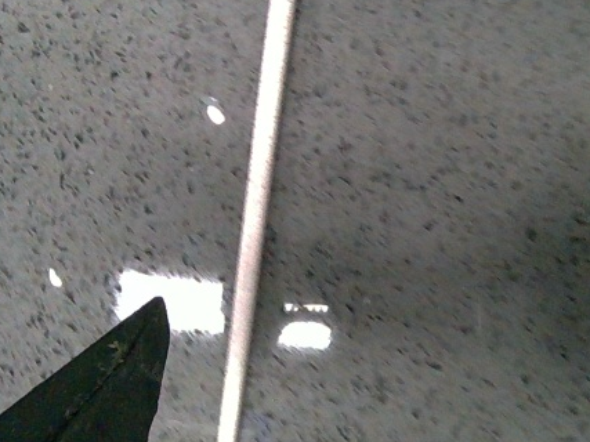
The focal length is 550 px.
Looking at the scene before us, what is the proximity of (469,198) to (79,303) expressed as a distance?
0.119 m

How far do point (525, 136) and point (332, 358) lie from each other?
8.4 centimetres

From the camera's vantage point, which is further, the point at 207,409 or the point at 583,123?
the point at 207,409

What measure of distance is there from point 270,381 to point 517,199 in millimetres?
89

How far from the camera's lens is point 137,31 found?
0.162m

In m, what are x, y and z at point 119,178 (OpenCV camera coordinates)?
(-0.051, -0.013, 0.166)

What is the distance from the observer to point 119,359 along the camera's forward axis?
8.3 cm

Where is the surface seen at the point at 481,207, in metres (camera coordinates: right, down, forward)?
(0.053, -0.004, 0.152)

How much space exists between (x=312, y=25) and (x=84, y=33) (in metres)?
0.068

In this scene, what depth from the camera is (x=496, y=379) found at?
0.156 meters

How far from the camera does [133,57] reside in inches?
6.41

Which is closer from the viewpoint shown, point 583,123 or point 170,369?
point 583,123

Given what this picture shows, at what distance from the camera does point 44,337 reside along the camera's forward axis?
174 mm

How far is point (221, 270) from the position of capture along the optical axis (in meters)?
0.164

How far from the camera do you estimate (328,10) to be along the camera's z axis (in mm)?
154

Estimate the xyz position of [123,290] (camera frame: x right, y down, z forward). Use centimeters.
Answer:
(-5.0, 2.1, 16.9)

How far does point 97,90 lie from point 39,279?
0.060 meters

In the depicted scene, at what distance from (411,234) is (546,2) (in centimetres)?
7.6

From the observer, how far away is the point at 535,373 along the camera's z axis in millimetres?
154

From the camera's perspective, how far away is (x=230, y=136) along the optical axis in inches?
6.32
